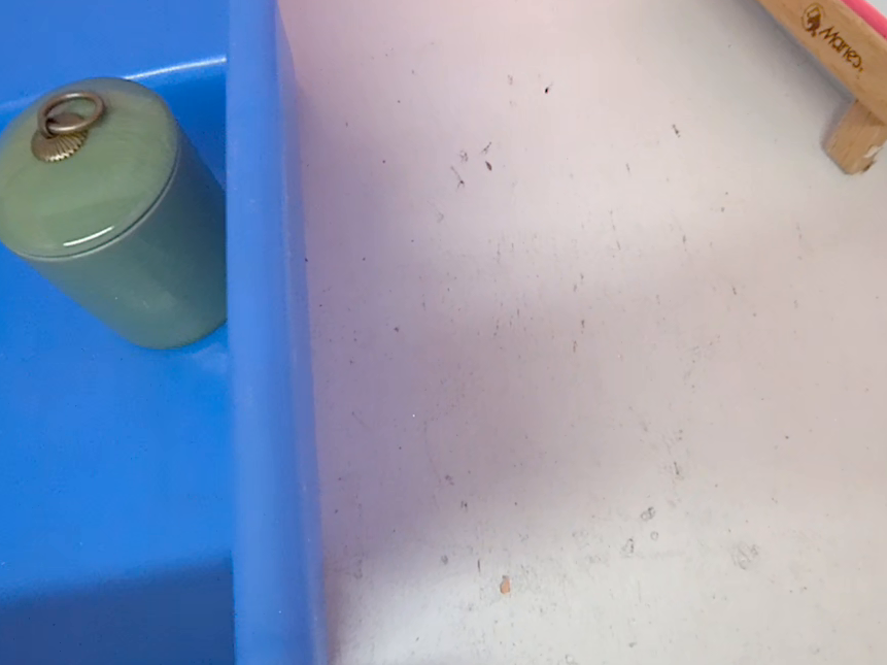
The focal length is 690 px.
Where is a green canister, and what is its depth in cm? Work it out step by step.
Location: (101, 192)
Edges: (40, 272), (203, 163)
Size in the image = √((203 − 40)² + (272 − 163)²) = 196 px
Real size ≈ 7.4 cm
Depth = focal length × real size ÷ size in the image = 690 × 7.4 ÷ 196 = 26.1 cm
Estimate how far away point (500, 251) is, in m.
0.338
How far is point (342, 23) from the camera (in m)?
0.412
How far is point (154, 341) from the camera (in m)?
0.328
